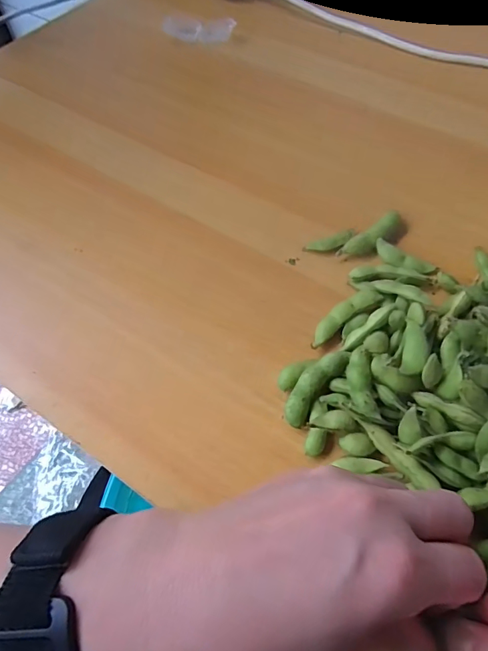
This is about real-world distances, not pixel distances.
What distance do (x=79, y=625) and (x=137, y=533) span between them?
3.3 cm

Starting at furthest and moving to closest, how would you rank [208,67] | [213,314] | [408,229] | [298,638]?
[208,67] → [408,229] → [213,314] → [298,638]

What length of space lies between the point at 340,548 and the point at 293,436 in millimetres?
97

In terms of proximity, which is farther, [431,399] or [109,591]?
[431,399]

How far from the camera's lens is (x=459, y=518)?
0.591 feet

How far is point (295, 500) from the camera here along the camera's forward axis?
17.0 cm

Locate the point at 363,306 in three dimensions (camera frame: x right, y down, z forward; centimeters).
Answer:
(7.6, -1.2, 28.2)

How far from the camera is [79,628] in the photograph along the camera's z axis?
14.7cm

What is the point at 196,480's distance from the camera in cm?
23.4

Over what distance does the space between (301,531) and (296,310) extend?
0.537ft

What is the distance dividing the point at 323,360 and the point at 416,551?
0.119m

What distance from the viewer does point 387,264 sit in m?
0.309

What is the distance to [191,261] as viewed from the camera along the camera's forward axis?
325mm

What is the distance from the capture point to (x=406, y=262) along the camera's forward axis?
0.308 metres

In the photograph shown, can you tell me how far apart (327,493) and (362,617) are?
0.040 m

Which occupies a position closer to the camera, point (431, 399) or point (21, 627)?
point (21, 627)

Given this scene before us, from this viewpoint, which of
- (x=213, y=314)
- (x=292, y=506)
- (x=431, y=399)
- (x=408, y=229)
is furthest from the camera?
(x=408, y=229)

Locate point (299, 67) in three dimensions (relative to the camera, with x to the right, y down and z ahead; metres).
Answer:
(0.055, -0.252, 0.436)

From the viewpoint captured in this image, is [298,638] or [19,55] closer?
[298,638]

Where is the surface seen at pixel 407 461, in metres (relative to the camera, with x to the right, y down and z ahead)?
(0.082, 0.068, 0.223)

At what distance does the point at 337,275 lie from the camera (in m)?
0.310

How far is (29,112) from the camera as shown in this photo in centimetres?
40.7

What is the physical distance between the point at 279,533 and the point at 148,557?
0.048 metres
